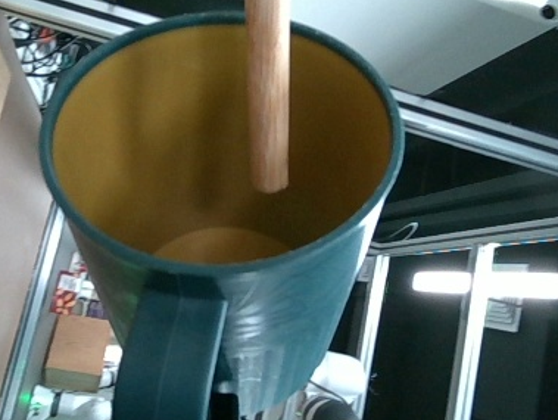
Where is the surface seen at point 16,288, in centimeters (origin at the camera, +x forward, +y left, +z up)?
(152.8, 73.5, -22.0)

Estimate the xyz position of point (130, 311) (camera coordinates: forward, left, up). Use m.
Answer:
(0.130, 0.035, -0.024)

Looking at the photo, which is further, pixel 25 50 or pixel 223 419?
pixel 25 50

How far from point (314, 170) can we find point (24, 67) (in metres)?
1.005

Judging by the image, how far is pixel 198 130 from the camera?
0.172 meters

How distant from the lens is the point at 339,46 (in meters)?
0.144

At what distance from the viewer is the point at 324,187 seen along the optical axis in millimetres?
173

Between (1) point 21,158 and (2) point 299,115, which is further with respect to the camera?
(1) point 21,158

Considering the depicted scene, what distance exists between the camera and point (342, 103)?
0.500ft

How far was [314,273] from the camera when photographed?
11.6cm

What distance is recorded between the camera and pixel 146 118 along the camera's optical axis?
0.522 feet

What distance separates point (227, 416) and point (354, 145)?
0.077m

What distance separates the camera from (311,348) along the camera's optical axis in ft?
0.490

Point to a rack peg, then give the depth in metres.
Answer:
(268, 18), 0.124 metres

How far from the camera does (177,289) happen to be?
0.110 meters

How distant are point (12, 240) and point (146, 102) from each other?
51.31 inches

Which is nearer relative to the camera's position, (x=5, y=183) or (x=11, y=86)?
(x=11, y=86)

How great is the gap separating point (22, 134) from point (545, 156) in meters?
0.965
